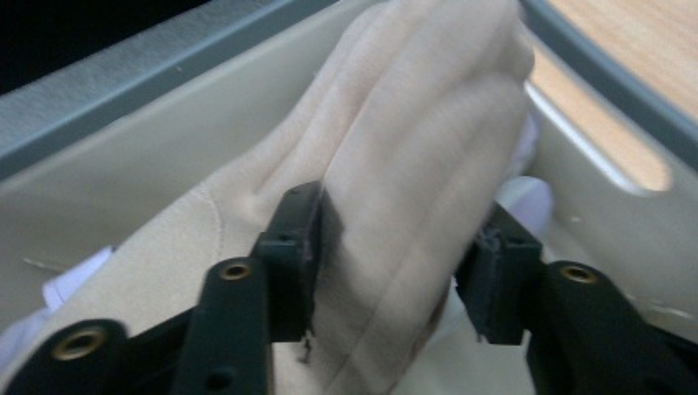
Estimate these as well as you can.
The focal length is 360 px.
<question>what is distance of point (412, 27) to the camera</question>
<answer>9.7 centimetres</answer>
<question>What's the distance from my viewpoint to point (234, 111)?</question>
<answer>17.4 centimetres</answer>
<question>Of the two, point (545, 372) and point (379, 168), which one is farther back?</question>
<answer>point (379, 168)</answer>
<question>Need depth of point (27, 221) from the camera.</question>
<answer>16.0 centimetres</answer>
<question>What's the z-distance of point (479, 188) from the camera?</question>
<answer>8.4 centimetres</answer>
